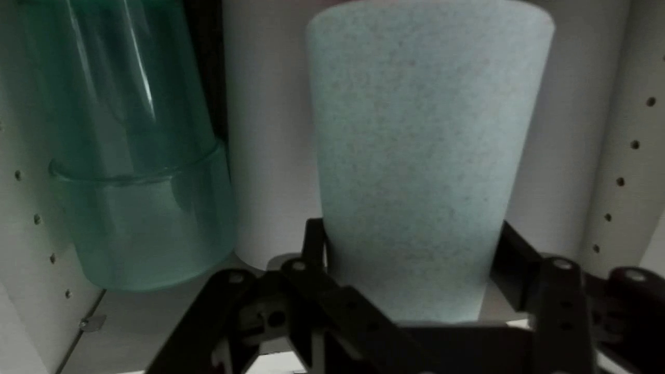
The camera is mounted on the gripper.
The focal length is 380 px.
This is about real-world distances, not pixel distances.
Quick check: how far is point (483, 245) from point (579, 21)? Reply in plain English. The distance is about 14.7 centimeters.
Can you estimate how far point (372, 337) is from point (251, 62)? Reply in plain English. Roughly 16.9 centimeters.
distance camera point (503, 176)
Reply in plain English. I'd estimate 12.1 centimeters.
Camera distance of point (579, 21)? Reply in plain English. It's roughly 19.8 centimeters from the lens.
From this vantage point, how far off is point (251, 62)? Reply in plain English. Looks like 20.7 centimeters.
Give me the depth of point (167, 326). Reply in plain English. I'd estimate 23.4 centimeters.
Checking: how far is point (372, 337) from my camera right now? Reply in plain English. The camera is 8.2 centimeters from point (372, 337).
